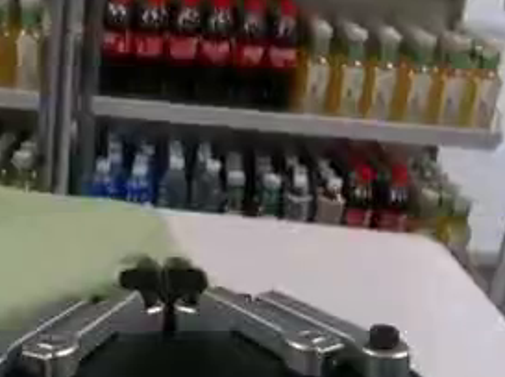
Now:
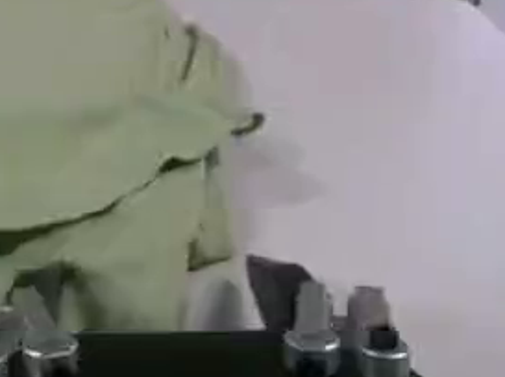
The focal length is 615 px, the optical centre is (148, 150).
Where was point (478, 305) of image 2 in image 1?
out of view
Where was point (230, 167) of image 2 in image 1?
out of view
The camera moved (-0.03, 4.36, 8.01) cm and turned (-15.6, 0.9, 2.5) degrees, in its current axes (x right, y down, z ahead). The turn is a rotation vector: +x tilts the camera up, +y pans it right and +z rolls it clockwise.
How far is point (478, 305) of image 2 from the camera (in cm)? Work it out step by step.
In image 1: out of view, so can't triangulate
Depth ≈ 23.9 cm
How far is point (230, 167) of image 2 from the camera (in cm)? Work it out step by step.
In image 1: out of view, so can't triangulate
Depth ≈ 30.9 cm
